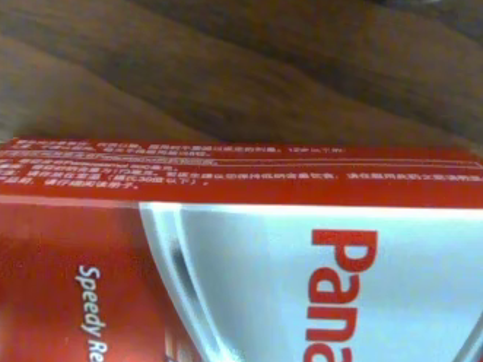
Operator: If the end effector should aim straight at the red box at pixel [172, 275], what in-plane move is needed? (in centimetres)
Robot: left: 0.6 and up: 2.9
